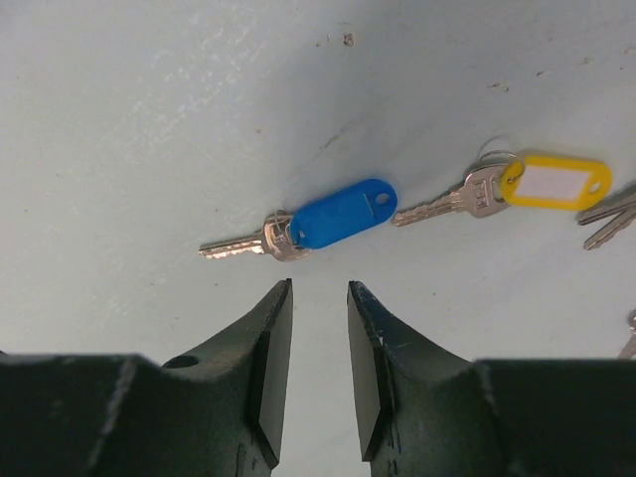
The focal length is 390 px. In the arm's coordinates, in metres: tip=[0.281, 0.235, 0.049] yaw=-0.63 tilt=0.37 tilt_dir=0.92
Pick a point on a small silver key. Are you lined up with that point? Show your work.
Small silver key: at (473, 196)
Where the gripper would land: (319, 246)
Offset right in the image: about 0.066 m
Offset up in the image: about 0.023 m
Image right, in the arm's axes = (cos(yaw), sin(yaw)) = (cos(-0.63), sin(-0.63)) = (0.808, -0.589)
Image up, in the arm's axes = (-sin(yaw), cos(yaw)) = (0.589, 0.808)
Move = offset right * image right + offset up * image up = 0.066 * (0.808, -0.589) + 0.023 * (0.589, 0.808) = (0.067, -0.020) m
New position = tip + move = (0.281, 0.235) + (0.067, -0.020) = (0.348, 0.215) m
Distance to move = sqrt(0.067^2 + (-0.020)^2) = 0.070 m
Lined up (within 0.02 m)? 0.070 >= 0.02, so no
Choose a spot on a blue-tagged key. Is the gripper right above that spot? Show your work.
Blue-tagged key: at (359, 208)
Where the gripper would land: (319, 246)
Offset right in the image: about 0.017 m
Offset up in the image: about 0.019 m
Image right, in the arm's axes = (cos(yaw), sin(yaw)) = (cos(-0.63), sin(-0.63)) = (0.808, -0.589)
Image up, in the arm's axes = (-sin(yaw), cos(yaw)) = (0.589, 0.808)
Move = offset right * image right + offset up * image up = 0.017 * (0.808, -0.589) + 0.019 * (0.589, 0.808) = (0.025, 0.005) m
New position = tip + move = (0.281, 0.235) + (0.025, 0.005) = (0.306, 0.240) m
Distance to move = sqrt(0.025^2 + 0.005^2) = 0.025 m
Lined up (within 0.02 m)? 0.025 >= 0.02, so no
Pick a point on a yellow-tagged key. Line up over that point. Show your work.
Yellow-tagged key: at (540, 181)
Where the gripper would land: (319, 246)
Offset right in the image: about 0.091 m
Offset up in the image: about 0.031 m
Image right, in the arm's axes = (cos(yaw), sin(yaw)) = (cos(-0.63), sin(-0.63)) = (0.808, -0.589)
Image up, in the arm's axes = (-sin(yaw), cos(yaw)) = (0.589, 0.808)
Move = offset right * image right + offset up * image up = 0.091 * (0.808, -0.589) + 0.031 * (0.589, 0.808) = (0.092, -0.029) m
New position = tip + move = (0.281, 0.235) + (0.092, -0.029) = (0.373, 0.206) m
Distance to move = sqrt(0.092^2 + (-0.029)^2) = 0.096 m
Lined up before moving (within 0.02 m)? 0.096 >= 0.02, so no
